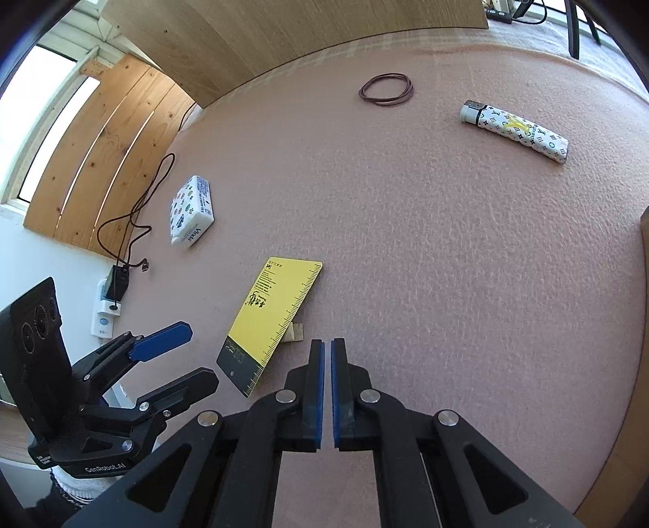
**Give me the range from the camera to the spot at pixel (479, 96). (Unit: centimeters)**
13 centimeters

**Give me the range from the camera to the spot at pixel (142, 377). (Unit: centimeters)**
27 centimeters

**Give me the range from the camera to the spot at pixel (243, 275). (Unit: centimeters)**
20 centimeters

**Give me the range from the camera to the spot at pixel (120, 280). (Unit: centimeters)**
34 centimeters

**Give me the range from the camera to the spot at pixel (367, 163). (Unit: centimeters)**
16 centimeters

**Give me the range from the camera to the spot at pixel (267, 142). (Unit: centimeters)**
23 centimeters

